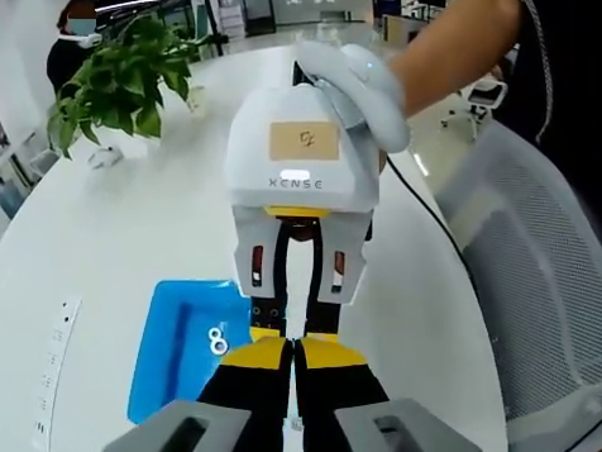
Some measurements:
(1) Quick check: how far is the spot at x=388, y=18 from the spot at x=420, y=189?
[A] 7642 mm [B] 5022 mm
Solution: B
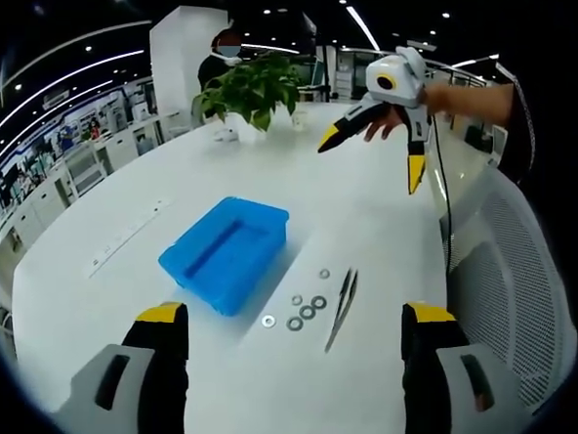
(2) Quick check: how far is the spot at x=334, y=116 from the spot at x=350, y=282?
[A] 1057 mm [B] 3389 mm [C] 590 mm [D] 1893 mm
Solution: A
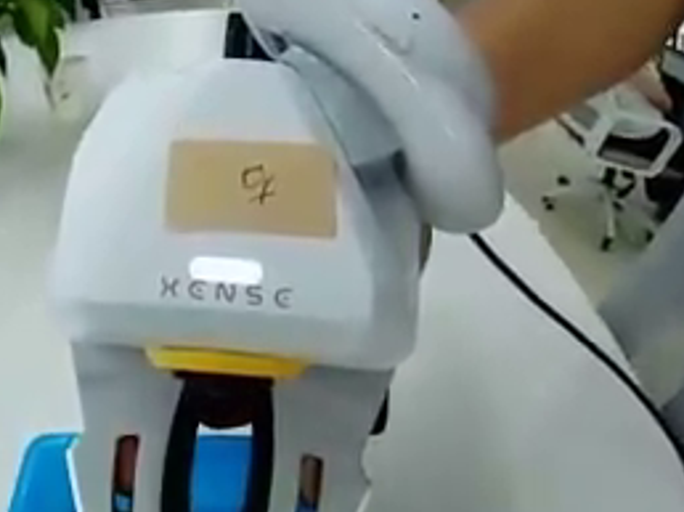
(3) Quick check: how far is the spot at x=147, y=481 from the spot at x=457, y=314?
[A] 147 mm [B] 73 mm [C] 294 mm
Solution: C
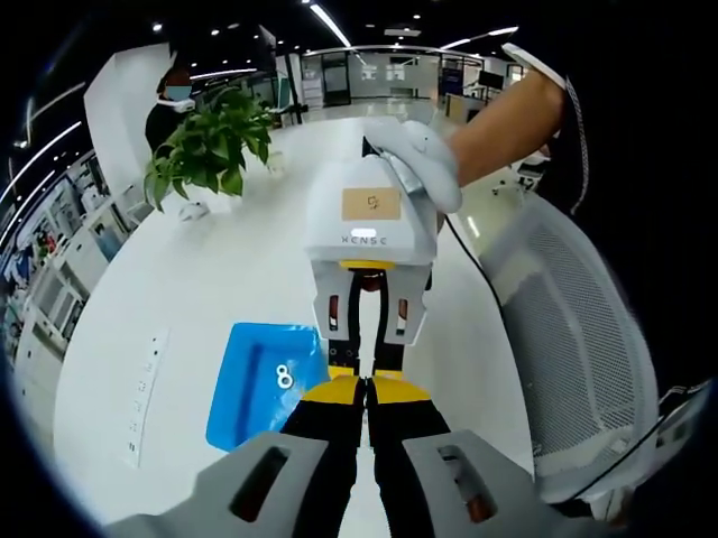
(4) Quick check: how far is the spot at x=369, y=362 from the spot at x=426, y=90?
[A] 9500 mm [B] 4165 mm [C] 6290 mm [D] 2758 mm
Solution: C
